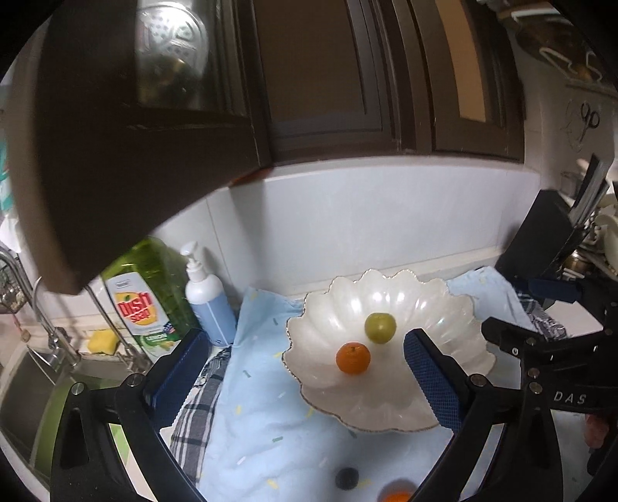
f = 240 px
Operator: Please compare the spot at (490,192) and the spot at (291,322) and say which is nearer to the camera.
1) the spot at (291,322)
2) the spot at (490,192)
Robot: 1) the spot at (291,322)
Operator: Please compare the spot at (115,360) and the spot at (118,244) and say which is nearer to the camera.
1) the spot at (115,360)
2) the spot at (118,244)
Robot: 2) the spot at (118,244)
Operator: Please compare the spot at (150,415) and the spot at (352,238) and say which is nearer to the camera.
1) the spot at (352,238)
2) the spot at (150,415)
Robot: 2) the spot at (150,415)
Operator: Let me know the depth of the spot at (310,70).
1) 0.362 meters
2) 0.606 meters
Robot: 1) 0.362 meters
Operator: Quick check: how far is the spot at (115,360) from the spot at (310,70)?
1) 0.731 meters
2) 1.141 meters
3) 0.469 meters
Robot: 1) 0.731 meters
